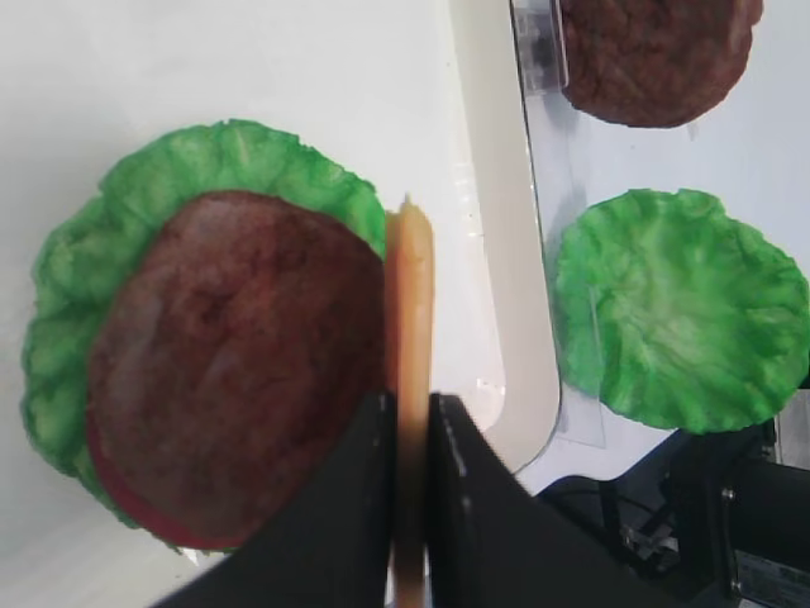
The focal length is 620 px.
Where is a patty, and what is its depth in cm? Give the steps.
Pixel: (237, 354)
Edges: (129, 487), (339, 224)
Apparent size = √((339 - 129)² + (487 - 224)²) = 337 px
Real size ≈ 8.5 cm
Depth = focal length × real size / apparent size = 620 × 8.5 / 337 = 15.6 cm
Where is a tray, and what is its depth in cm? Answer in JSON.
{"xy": [411, 101], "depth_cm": 24.2}
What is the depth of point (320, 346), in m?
0.171
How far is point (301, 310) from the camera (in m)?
0.167
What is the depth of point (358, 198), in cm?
19.9
